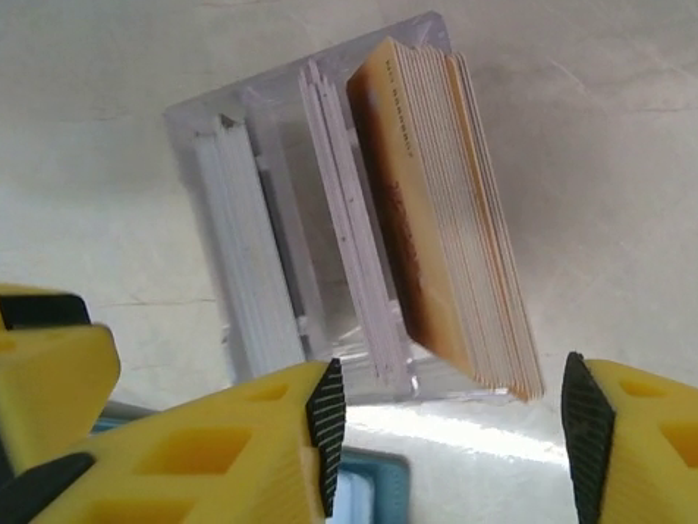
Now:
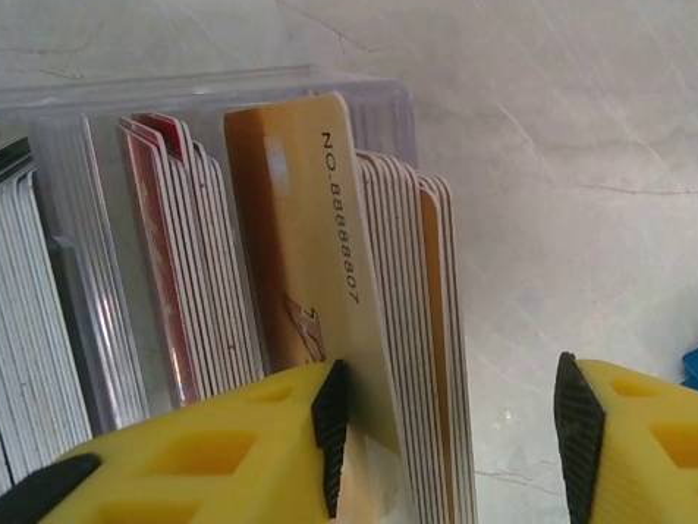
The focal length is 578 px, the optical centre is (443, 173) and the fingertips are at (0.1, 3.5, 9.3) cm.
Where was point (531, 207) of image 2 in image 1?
[591, 136]
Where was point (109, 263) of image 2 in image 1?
[287, 177]
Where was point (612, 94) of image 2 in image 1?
[639, 34]
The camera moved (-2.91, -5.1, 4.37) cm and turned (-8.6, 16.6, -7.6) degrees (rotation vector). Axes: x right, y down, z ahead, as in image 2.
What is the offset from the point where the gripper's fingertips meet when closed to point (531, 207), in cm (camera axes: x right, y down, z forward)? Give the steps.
In image 1: (591, 136)
Lens distortion: small
Without the rotation = (591, 136) rotated by (8.6, -16.6, 7.6) degrees = (431, 58)
Parallax in y = 58 − 207 = -149 px
Pixels from centre = 58 − 173 = -115 px
Depth = (focal length × move down − pixels from centre × move ahead) / parallax = (578 × (-5.1) − (-115) × 4.37) / (-149) = (-2947.8 − (-502.55)) / (-149) = -2445.25 / (-149) = 16.4 cm
Right of the camera = (x − centre x) × depth / focal length = (531 − 443) × 16.4 / 578 = 2.5 cm
Down from the camera = (y − centre y) × depth / focal length = (207 − 173) × 16.4 / 578 = 1.0 cm
Offset = (right, down, depth) − fingertips = (2.5, 1.0, 16.4) − (0.1, 3.5, 9.3) = (2.4, -2.5, 7.1) cm
Would the fingertips close on that exact spot? no
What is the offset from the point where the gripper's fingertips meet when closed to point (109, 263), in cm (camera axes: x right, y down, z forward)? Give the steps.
In image 1: (287, 177)
Lens distortion: small
Without the rotation = (287, 177) rotated by (8.6, -16.6, 7.6) degrees = (90, 48)
Parallax in y = 48 − 263 = -215 px
Pixels from centre = 48 − 173 = -125 px
Depth = (focal length × move down − pixels from centre × move ahead) / parallax = (578 × (-5.1) − (-125) × 4.37) / (-215) = (-2947.8 − (-546.25)) / (-215) = -2401.55 / (-215) = 11.2 cm
Right of the camera = (x − centre x) × depth / focal length = (109 − 443) × 11.2 / 578 = -6.5 cm
Down from the camera = (y − centre y) × depth / focal length = (263 − 173) × 11.2 / 578 = 1.7 cm
Offset = (right, down, depth) − fingertips = (-6.5, 1.7, 11.2) − (0.1, 3.5, 9.3) = (-6.6, -1.8, 1.9) cm
Would the fingertips close on that exact spot? no
